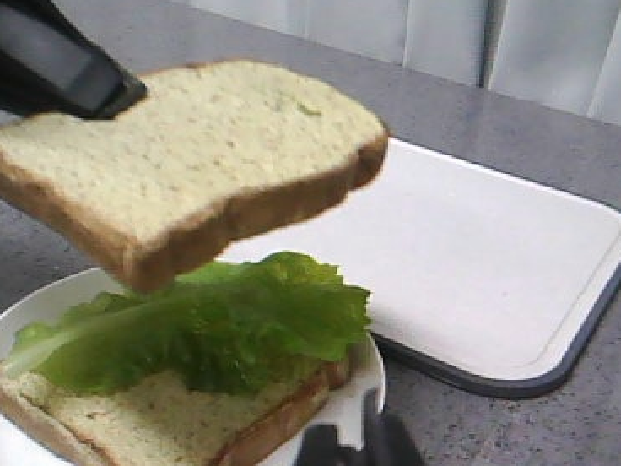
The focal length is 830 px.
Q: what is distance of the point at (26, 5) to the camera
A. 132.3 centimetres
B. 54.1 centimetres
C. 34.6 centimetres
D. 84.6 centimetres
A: C
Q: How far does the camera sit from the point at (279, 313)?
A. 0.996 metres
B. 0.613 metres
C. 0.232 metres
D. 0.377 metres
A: D
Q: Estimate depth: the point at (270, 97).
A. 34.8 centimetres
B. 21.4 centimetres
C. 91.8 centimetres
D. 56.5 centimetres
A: A
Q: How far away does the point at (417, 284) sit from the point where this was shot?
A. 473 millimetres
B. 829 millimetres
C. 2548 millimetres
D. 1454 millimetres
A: A
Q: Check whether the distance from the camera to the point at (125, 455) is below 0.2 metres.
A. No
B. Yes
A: A
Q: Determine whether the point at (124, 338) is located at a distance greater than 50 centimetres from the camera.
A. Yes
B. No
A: B
